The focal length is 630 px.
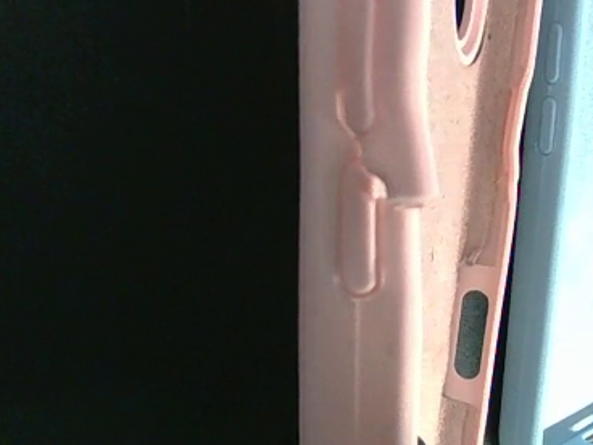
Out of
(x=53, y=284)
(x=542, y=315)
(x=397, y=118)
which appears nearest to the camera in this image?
(x=397, y=118)

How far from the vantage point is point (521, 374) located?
0.442 feet

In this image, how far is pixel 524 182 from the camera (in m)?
0.126

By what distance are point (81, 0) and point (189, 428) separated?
0.203ft

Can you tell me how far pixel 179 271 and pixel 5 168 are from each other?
2.7 centimetres

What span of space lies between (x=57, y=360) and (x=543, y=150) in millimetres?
94

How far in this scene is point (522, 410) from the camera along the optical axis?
0.136 metres

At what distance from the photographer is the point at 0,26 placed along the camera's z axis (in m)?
0.073

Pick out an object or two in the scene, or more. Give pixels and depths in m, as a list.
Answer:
- pink phone case (353, 260): 0.062 m

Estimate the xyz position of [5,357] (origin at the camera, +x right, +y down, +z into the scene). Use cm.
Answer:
(-3.6, 1.7, 8.1)

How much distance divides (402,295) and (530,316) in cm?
8.0

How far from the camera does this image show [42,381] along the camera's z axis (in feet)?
0.275

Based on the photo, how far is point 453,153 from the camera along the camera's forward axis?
4.36 inches

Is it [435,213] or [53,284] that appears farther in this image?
[435,213]

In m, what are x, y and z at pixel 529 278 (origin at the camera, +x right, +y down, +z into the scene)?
(0.049, 0.012, 0.129)

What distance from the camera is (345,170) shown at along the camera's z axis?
0.205 ft

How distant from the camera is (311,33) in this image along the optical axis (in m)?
0.064
